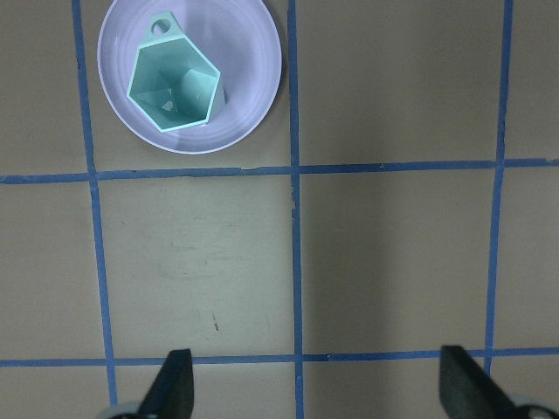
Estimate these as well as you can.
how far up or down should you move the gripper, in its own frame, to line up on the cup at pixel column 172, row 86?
16.4 cm up

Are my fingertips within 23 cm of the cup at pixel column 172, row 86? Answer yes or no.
no

